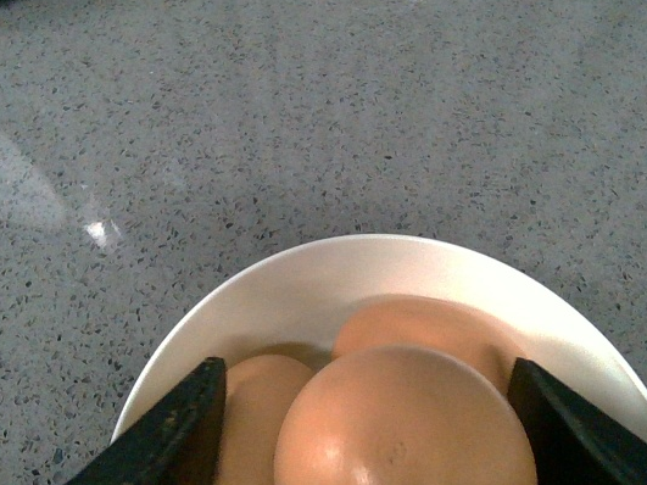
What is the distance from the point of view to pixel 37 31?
0.259 m

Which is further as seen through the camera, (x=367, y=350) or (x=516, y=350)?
(x=516, y=350)

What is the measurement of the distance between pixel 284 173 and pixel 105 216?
7.2 centimetres

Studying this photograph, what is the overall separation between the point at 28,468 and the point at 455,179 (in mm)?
177

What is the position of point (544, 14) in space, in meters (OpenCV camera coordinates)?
(0.122, -0.126, 0.272)

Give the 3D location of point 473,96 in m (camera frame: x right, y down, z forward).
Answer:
(0.070, -0.068, 0.230)

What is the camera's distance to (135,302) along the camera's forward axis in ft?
0.544

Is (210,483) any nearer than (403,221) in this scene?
Yes

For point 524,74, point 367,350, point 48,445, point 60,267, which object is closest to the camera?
point 367,350

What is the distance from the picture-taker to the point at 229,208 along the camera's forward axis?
190mm

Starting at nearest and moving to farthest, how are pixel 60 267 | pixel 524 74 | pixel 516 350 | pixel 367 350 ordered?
pixel 367 350, pixel 516 350, pixel 60 267, pixel 524 74

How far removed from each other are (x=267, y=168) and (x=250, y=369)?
0.357ft

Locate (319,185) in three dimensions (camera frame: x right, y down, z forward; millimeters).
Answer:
(-1, -23, 197)

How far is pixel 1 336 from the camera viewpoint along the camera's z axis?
0.158 metres

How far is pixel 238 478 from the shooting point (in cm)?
8.8

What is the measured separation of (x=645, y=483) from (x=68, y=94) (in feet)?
0.835

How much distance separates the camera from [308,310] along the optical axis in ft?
0.412

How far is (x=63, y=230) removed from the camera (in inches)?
7.24

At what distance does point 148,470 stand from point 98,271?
0.123 m

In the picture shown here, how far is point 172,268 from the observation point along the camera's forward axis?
174 millimetres

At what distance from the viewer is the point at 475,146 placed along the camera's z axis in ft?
0.690

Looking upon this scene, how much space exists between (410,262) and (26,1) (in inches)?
11.01

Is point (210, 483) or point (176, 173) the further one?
point (176, 173)
